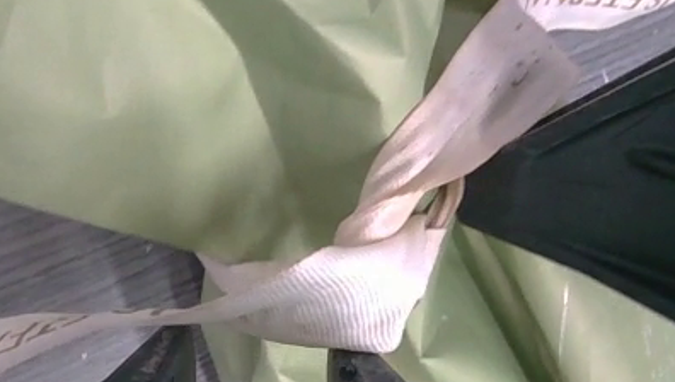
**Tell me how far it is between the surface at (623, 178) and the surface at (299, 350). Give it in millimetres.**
78 mm.

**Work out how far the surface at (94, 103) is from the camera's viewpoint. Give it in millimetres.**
115 mm.

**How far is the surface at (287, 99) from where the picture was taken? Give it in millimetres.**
130 mm.

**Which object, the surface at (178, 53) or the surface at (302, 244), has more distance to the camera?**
The surface at (302, 244).

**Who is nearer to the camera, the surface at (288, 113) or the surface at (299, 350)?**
The surface at (288, 113).

